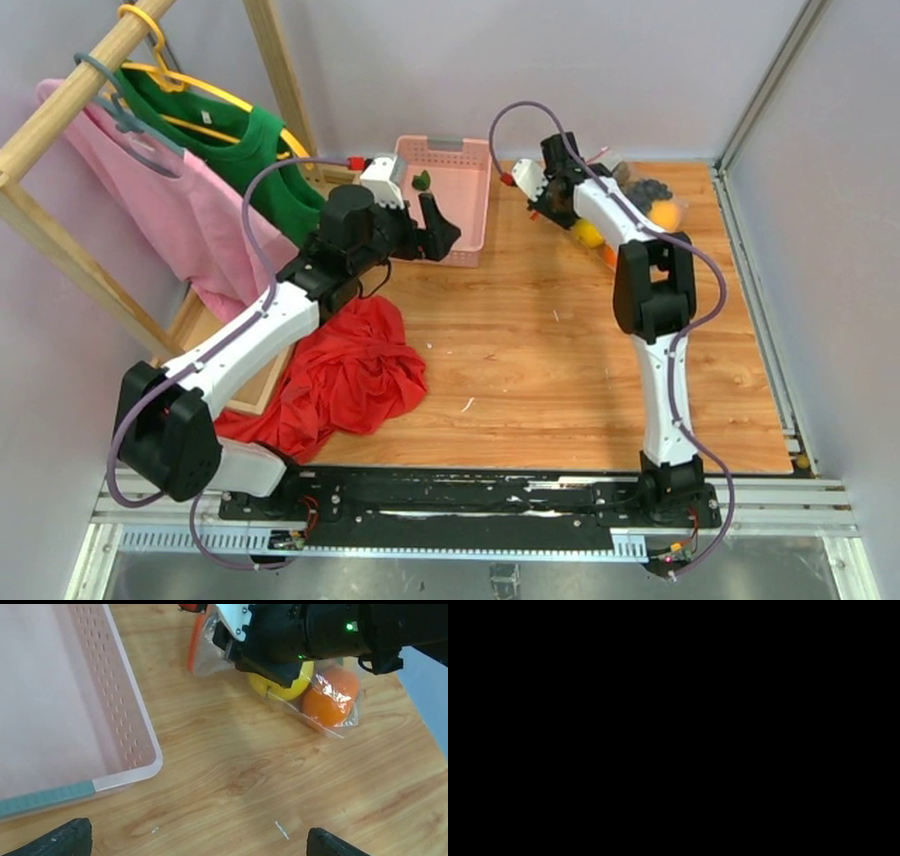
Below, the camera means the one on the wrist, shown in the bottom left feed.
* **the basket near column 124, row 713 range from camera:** 37 centimeters.
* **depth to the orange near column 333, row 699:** 47 centimeters.
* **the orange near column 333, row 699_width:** 6 centimeters.
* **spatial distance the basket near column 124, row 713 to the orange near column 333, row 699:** 26 centimeters.
